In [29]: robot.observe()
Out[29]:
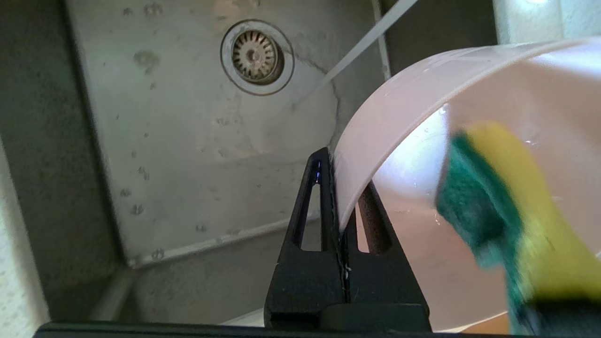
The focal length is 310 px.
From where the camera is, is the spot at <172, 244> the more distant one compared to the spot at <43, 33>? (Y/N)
Y
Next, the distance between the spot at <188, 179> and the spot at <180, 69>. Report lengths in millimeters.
~159 mm
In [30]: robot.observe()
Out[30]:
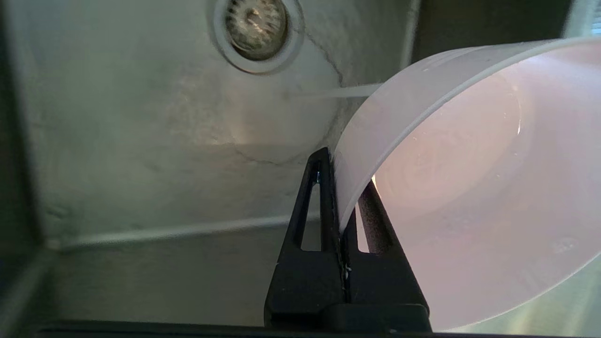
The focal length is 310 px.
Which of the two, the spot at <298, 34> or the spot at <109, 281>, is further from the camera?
the spot at <298, 34>
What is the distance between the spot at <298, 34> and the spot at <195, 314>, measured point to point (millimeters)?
~361 mm
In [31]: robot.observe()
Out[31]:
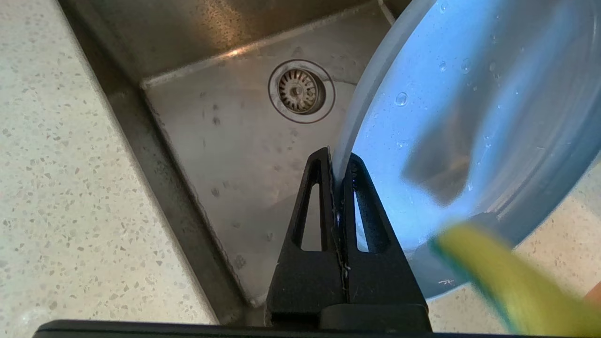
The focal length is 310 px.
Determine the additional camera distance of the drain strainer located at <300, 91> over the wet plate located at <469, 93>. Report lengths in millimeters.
~371 mm
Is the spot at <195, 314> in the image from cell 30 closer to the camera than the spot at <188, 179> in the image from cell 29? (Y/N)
Y
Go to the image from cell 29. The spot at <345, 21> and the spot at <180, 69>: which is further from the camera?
the spot at <345, 21>
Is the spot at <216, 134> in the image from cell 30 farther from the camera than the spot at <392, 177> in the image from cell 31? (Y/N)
Y
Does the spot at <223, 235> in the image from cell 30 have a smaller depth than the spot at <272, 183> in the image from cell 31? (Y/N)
Y
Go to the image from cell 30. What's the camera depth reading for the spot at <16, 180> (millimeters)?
~296 mm
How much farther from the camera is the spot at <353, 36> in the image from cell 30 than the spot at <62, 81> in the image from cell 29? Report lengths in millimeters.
110 mm
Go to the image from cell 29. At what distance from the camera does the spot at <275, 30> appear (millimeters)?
~497 mm
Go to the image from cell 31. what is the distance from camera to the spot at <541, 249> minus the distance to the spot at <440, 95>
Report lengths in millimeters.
~168 mm
